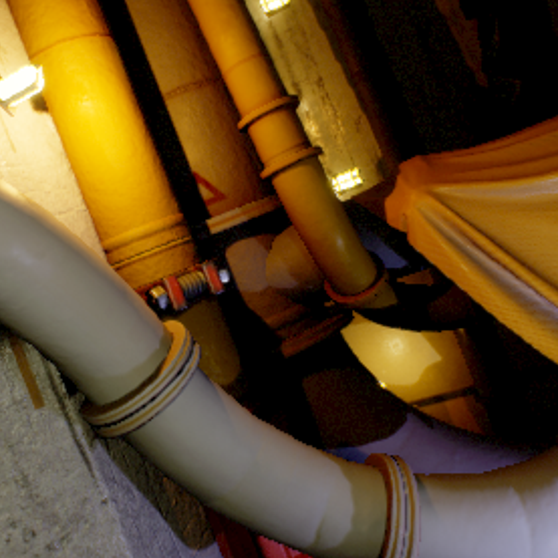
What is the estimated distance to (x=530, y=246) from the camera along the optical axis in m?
3.13

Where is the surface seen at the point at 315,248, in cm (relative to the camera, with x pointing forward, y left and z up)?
(318, -15, 15)

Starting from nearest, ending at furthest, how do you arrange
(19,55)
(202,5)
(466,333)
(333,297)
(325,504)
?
(325,504) < (19,55) < (202,5) < (333,297) < (466,333)

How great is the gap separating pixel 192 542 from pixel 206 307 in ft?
3.24

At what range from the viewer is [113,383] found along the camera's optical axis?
2055mm

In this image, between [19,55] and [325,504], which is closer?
[325,504]

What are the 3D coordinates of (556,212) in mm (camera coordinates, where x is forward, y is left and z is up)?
(3124, -1216, 312)

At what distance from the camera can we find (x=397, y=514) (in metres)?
2.35

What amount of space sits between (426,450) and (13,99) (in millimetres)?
2745

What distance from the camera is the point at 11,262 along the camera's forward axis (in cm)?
172

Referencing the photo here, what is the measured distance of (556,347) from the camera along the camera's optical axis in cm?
298

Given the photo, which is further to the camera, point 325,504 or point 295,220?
point 295,220

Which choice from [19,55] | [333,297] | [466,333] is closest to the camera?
[19,55]

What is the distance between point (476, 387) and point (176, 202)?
258 cm

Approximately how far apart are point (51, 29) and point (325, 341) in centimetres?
218

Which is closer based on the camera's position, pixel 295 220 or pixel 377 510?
pixel 377 510

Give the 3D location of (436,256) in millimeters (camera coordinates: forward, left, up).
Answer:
(3145, -699, 113)

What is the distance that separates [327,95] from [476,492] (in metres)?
2.92

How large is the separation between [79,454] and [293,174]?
5.21 ft

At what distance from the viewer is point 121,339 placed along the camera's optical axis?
2.02 m

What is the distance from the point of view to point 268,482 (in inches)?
89.9

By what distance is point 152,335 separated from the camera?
212cm

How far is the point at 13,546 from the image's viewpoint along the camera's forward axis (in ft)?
6.51
